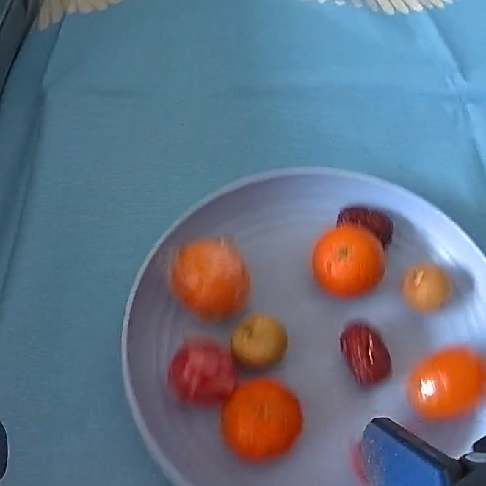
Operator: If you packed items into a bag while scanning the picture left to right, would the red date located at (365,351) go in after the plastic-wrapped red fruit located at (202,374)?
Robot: Yes.
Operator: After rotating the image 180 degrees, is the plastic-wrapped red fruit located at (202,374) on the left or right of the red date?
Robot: Right.
